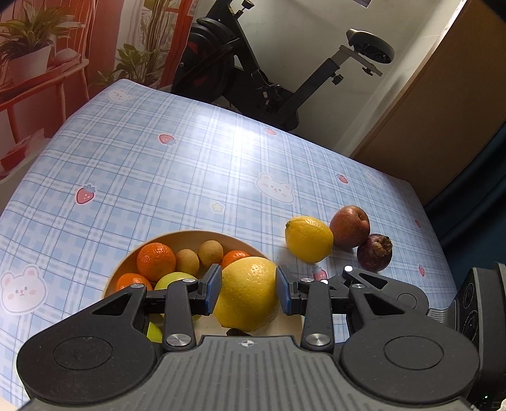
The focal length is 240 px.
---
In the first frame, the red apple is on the right.
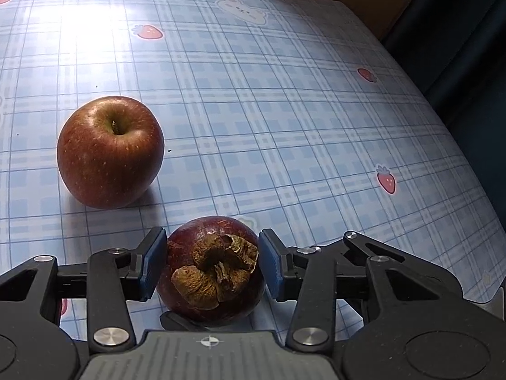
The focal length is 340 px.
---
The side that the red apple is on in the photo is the left.
